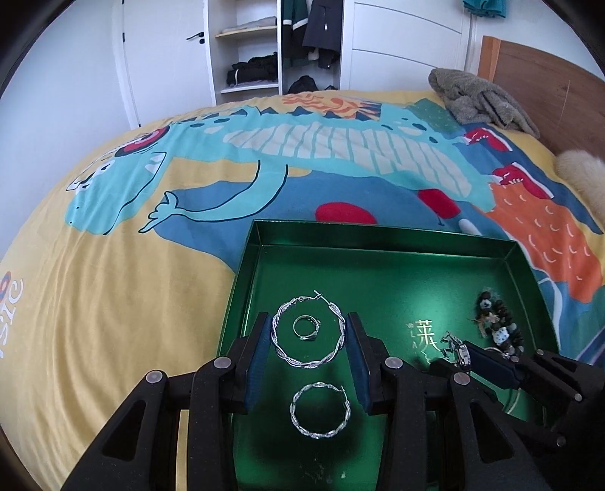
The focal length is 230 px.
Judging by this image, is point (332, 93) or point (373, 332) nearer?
point (373, 332)

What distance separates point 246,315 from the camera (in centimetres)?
17.3

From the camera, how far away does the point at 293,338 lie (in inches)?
6.48

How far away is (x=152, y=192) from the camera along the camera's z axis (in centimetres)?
28.8

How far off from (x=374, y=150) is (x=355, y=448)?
1.292ft

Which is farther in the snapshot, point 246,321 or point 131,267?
point 131,267

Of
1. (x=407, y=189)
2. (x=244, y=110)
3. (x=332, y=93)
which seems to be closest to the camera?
(x=407, y=189)

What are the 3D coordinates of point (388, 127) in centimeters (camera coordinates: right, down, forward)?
(18.0, -29.1, 44.1)

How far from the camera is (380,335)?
166mm

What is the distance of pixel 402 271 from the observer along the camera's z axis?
0.204 meters

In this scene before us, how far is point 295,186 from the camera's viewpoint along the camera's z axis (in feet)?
0.907

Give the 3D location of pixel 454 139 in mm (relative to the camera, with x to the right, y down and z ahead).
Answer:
(356, -286, 427)

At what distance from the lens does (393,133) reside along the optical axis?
415 mm

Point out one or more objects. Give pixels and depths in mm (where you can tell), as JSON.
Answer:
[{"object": "twisted silver hoop earring", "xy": [309, 331]}, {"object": "green tray", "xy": [378, 272], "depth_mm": 203}]

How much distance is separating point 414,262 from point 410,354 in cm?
9.2

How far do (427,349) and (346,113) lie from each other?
56.1 cm

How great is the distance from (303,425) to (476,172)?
476 mm

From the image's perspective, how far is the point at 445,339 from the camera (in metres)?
0.159
